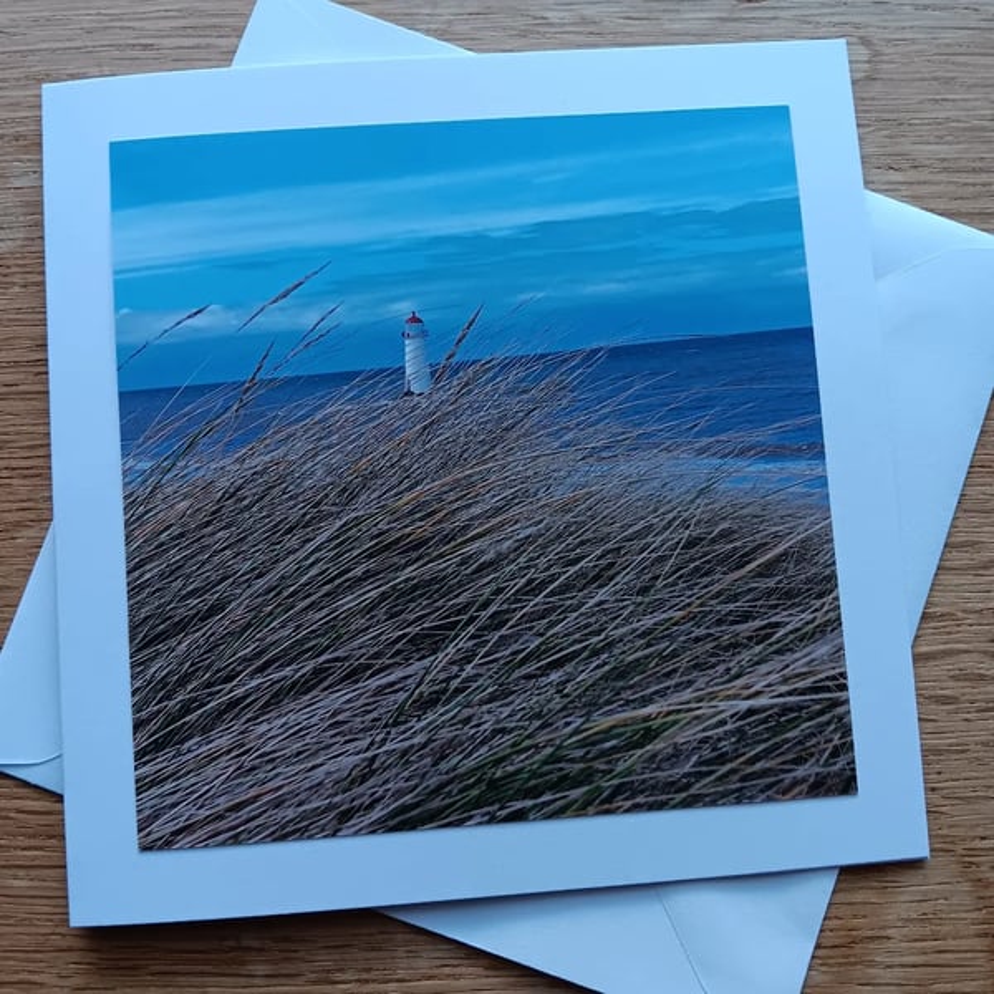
<question>distance camera the white greeting card border
Answer in metres.</question>
<answer>0.293</answer>
<question>If you stretched a string from point <396, 612> straight to the white greeting card border at pixel <521, 844>, how long would it be in metres?</question>
<answer>0.046</answer>
<question>what's the real distance point <789, 191> to the square photograph on card at pixel <474, 474>
Answer in metres.</question>
<answer>0.079</answer>
<question>What is the depth value of point <396, 612> in metres?</question>
<answer>0.296</answer>
<question>How far from point <645, 776> is point <670, 111> in metres?</question>
<answer>0.121</answer>
<question>distance from camera to point <670, 111> in metres?</question>
<answer>0.308</answer>
